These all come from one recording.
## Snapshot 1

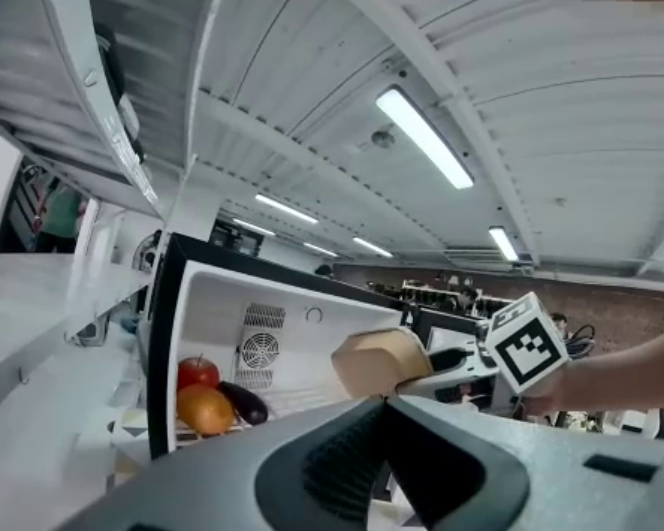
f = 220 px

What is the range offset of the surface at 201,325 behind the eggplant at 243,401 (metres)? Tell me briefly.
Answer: By about 0.07 meters.
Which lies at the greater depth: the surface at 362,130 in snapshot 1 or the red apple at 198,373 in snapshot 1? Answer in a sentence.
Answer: I'd go with the surface at 362,130 in snapshot 1.
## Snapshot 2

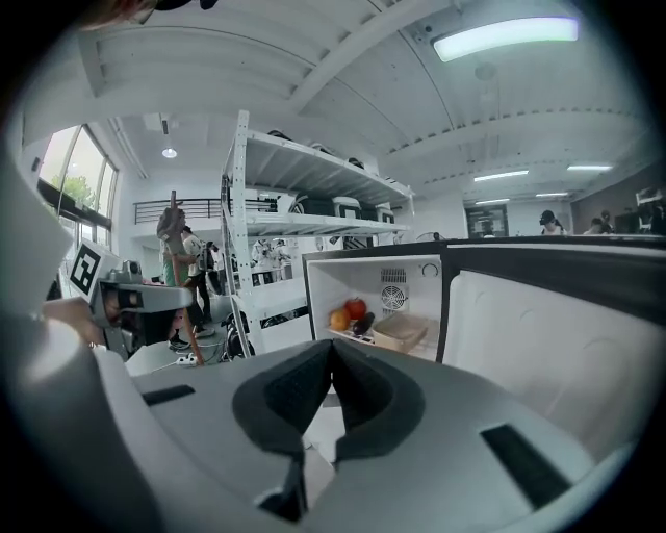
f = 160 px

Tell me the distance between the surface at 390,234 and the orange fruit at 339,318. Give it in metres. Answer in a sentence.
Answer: My estimate is 2.05 meters.
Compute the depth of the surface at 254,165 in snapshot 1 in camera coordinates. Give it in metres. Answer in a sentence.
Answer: The depth is 3.68 meters.
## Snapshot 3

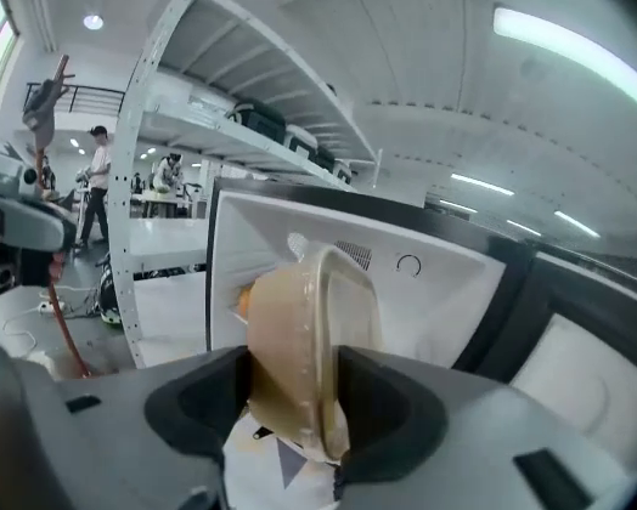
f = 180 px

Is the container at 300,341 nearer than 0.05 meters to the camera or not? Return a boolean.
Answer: False
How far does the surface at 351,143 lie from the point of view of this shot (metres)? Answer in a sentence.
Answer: Its depth is about 1.43 meters.
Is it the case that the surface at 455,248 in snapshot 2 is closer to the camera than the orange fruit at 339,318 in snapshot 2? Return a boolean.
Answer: True
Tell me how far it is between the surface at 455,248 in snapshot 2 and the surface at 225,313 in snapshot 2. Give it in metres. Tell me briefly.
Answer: roughly 3.54 meters
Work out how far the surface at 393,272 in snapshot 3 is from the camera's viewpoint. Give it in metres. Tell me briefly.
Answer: Estimated at 0.37 meters.
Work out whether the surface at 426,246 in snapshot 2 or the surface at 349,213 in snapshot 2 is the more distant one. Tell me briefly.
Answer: the surface at 349,213 in snapshot 2
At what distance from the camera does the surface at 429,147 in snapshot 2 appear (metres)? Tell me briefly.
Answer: 1.99 meters from the camera.
